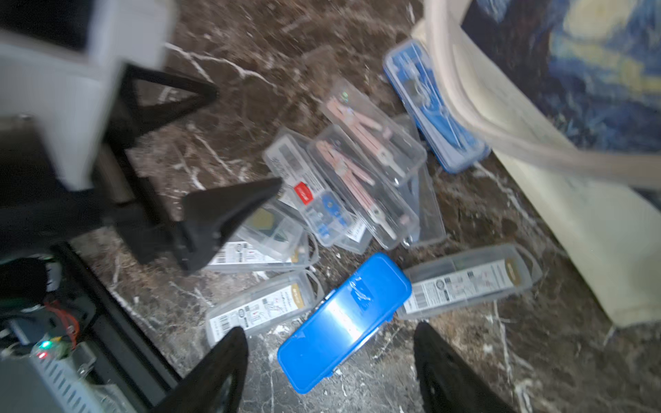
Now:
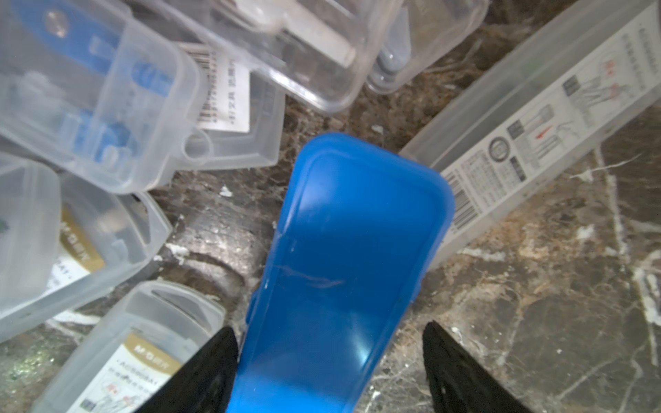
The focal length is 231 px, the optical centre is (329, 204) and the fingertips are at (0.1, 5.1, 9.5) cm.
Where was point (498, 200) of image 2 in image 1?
[436, 303]
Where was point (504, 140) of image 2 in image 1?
[442, 282]
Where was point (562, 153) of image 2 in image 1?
[465, 297]
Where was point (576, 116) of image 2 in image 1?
[471, 285]
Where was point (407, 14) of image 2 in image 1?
[419, 228]
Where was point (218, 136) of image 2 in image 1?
[349, 239]
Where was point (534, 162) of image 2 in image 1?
[453, 295]
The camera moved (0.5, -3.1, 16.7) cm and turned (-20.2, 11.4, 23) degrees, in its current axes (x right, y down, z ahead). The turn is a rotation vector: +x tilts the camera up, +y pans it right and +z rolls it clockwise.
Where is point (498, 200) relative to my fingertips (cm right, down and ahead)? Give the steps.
Same point in image 1: (436, 303)
Lens distortion: small
With the camera's turn undone = (436, 303) rotated by (20.2, -11.4, -23) degrees = (392, 180)
Parallax in x = 392 - 498 = -106 px
Pixels from centre = 392 - 329 = 63 px
Depth = (focal length * move right - pixels from centre * move ahead) / parallax = (231 * 0.5 - 63 * 16.7) / (-106) = (115.5 - 1052.1) / (-106) = -936.6 / (-106) = 8.8 cm
Right of the camera = (x - centre x) * depth / focal length = (498 - 329) * 8.8 / 231 = 6.4 cm
Down from the camera = (y - centre y) * depth / focal length = (200 - 204) * 8.8 / 231 = -0.2 cm
From the fingertips = (right, down, depth) - fingertips = (6.4, -0.2, 8.8) - (0.1, 5.1, 9.5) = (6.3, -5.3, -0.7) cm
Between the fingers? no
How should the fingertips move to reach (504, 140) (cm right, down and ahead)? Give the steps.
Same point in image 1: (442, 282)
Lens distortion: small
With the camera's turn undone = (442, 282) rotated by (20.2, -11.4, -23) degrees = (392, 161)
Parallax in x = 392 - 504 = -112 px
Pixels from centre = 392 - 329 = 63 px
Depth = (focal length * move right - pixels from centre * move ahead) / parallax = (231 * 0.5 - 63 * 16.7) / (-112) = (115.5 - 1052.1) / (-112) = -936.6 / (-112) = 8.4 cm
Right of the camera = (x - centre x) * depth / focal length = (504 - 329) * 8.4 / 231 = 6.4 cm
Down from the camera = (y - centre y) * depth / focal length = (140 - 204) * 8.4 / 231 = -2.3 cm
From the fingertips = (right, down, depth) - fingertips = (6.4, -2.3, 8.4) - (0.1, 5.1, 9.5) = (6.3, -7.4, -1.1) cm
Between the fingers? no
